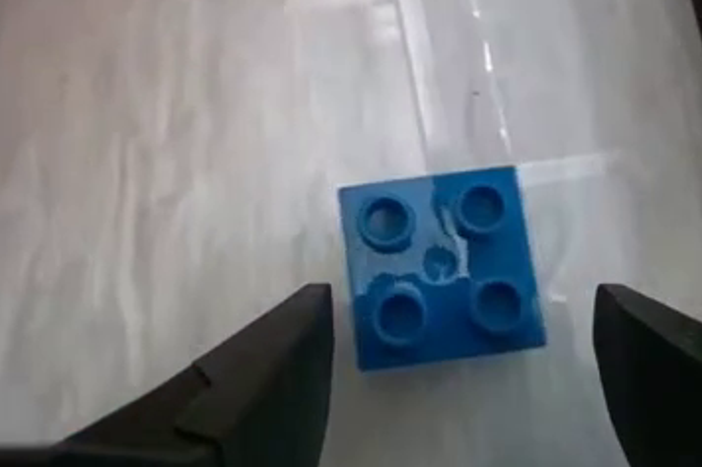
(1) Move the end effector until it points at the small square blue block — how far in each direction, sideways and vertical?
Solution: left by 0.002 meters, up by 0.006 meters
